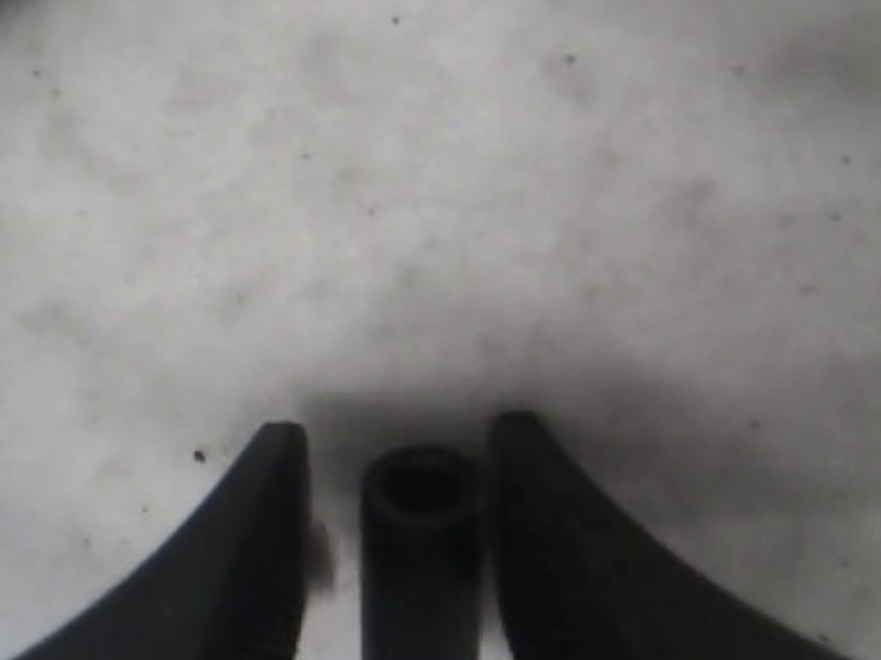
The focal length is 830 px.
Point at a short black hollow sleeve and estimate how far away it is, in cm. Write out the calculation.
Position in the image: (424, 562)
Opposite edges: (362, 571), (482, 570)
Size in pixels = √((482 − 362)² + (571 − 570)²) = 120 px
Real size ≈ 1.5 cm
Distance = focal length × real size / size in pixels = 830 × 1.5 / 120 = 10.4 cm
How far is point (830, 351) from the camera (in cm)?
9.5
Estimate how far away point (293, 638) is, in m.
0.10
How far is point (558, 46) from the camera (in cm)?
9.0
